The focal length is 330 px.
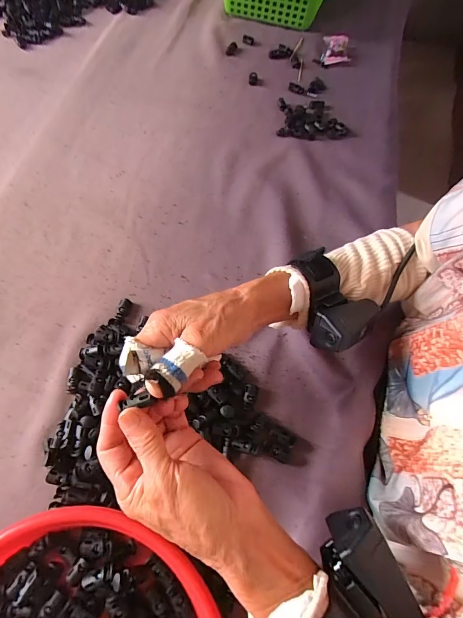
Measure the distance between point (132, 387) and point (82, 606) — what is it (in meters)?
0.193

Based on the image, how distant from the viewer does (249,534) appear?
0.221m

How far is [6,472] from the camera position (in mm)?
319

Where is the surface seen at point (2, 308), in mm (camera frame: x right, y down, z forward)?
(-275, -1, 373)

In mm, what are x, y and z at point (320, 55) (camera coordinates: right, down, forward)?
(158, -461, 590)

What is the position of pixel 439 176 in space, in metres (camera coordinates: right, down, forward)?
(0.923, -0.604, 1.555)

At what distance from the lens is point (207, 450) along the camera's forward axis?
25.9cm

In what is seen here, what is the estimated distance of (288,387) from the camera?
0.380m

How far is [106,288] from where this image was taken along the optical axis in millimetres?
395

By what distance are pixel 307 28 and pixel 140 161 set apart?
0.447 metres

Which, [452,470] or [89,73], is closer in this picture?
[452,470]

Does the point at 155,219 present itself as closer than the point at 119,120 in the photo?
Yes

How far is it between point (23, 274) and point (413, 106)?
1.572 meters

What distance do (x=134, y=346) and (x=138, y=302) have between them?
15.5 cm

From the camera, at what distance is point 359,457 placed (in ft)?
1.034

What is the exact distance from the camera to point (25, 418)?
0.337 metres

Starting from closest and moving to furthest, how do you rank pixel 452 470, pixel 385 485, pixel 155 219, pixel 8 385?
pixel 452 470
pixel 385 485
pixel 8 385
pixel 155 219

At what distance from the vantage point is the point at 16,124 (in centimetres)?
47.2

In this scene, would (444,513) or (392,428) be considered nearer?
(444,513)

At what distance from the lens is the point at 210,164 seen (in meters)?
0.484

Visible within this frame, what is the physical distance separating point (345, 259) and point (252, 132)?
11.98 inches

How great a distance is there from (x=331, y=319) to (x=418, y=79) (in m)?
1.496

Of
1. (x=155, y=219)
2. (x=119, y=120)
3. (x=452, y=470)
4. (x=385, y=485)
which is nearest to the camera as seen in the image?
(x=452, y=470)
